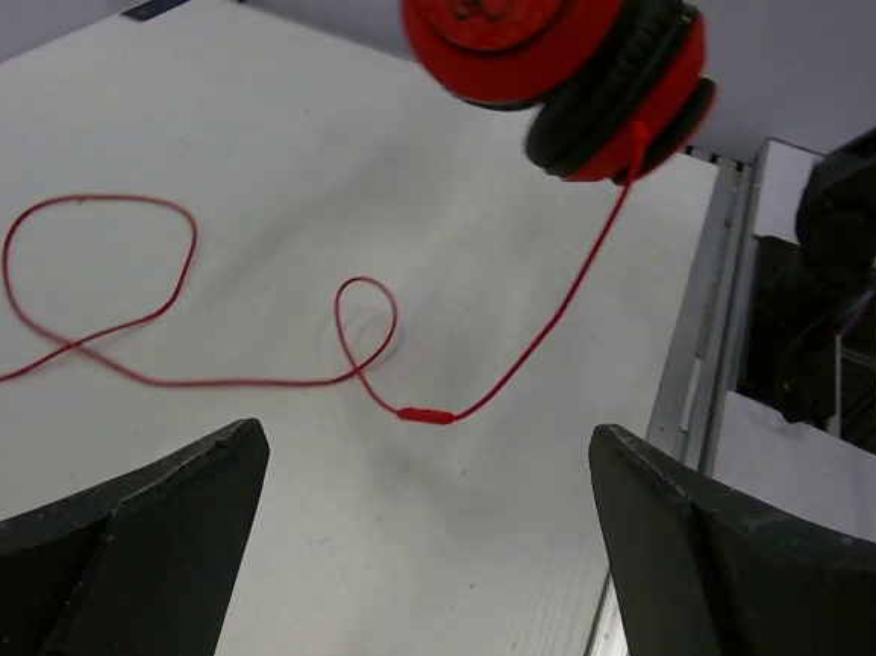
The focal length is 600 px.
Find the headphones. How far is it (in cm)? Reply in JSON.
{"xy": [611, 68], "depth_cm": 22.4}
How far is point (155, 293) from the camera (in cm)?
43.8
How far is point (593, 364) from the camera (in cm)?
44.5
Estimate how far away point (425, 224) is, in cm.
52.1
